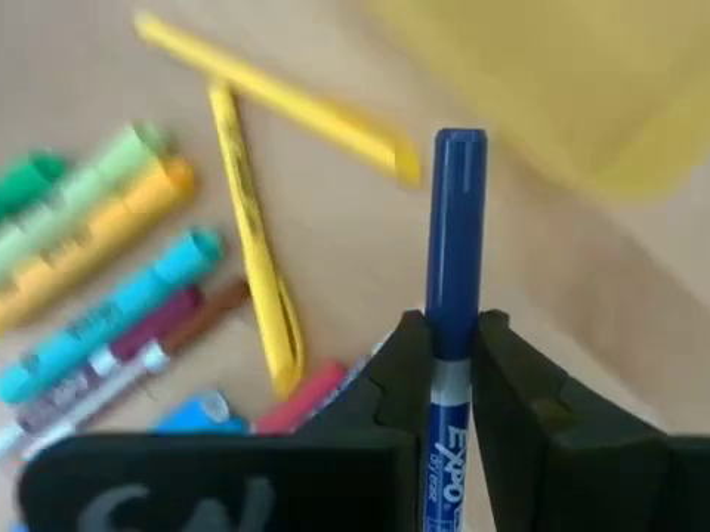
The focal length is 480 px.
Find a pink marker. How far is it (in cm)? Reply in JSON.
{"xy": [40, 413], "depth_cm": 22.1}
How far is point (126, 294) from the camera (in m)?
0.209
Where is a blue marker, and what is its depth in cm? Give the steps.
Position in the image: (188, 260)
Endpoints: (2, 399), (218, 236)
Apparent size = sqrt((218 - 2)**2 + (399 - 236)**2) = 271 px
Physical size ~ 12.2 cm
Distance = focal length * physical size / apparent size = 480 * 12.2 / 271 = 21.6 cm
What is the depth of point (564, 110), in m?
0.204
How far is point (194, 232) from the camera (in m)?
0.208
